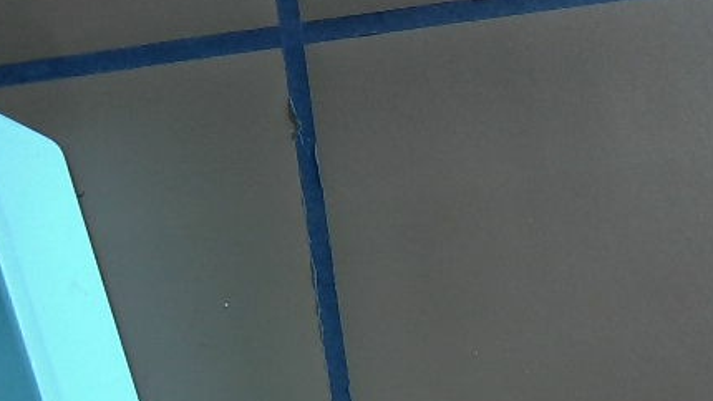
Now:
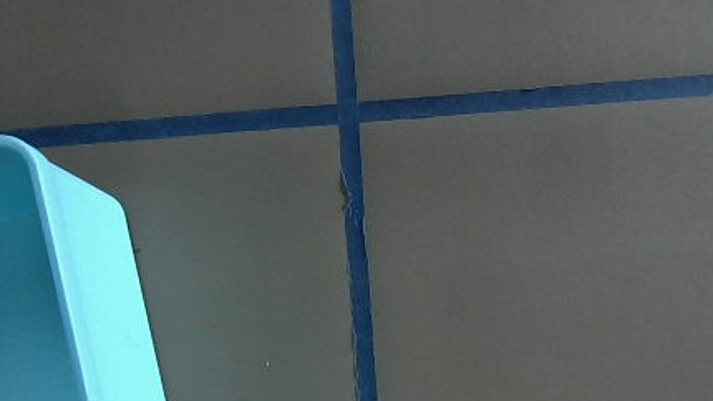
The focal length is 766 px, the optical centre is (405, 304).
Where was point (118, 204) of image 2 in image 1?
[54, 145]
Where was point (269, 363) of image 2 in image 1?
[228, 304]
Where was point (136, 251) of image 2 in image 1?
[80, 195]
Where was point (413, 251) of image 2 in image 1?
[370, 178]
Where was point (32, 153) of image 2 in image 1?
out of view
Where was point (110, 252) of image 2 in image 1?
[47, 195]
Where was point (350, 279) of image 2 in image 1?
[306, 211]
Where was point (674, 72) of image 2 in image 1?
out of view
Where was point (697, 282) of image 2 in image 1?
[667, 193]
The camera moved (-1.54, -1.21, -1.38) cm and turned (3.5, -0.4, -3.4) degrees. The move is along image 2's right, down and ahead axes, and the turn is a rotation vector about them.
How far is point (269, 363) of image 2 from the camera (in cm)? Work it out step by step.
Match in image 1: (228, 304)
Lens distortion: small
With the camera's turn undone = (228, 304) rotated by (-3.5, 0.4, 3.4) degrees = (232, 340)
Disparity in x = 232 - 269 = -37 px
Pixels from centre = 232 - 405 = -173 px
Depth = (focal length * move right - pixels from centre * move ahead) / disparity = (766 * (-1.54) - (-173) * (-1.38)) / (-37) = (-1179.64 - 238.74) / (-37) = -1418.38 / (-37) = 38.3 cm
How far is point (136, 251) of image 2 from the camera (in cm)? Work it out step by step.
Match in image 1: (80, 195)
Lens distortion: small
With the camera's turn undone = (80, 195) rotated by (-3.5, 0.4, 3.4) degrees = (94, 224)
Disparity in x = 94 - 136 = -42 px
Pixels from centre = 94 - 405 = -311 px
Depth = (focal length * move right - pixels from centre * move ahead) / disparity = (766 * (-1.54) - (-311) * (-1.38)) / (-42) = (-1179.64 - 429.18) / (-42) = -1608.82 / (-42) = 38.3 cm
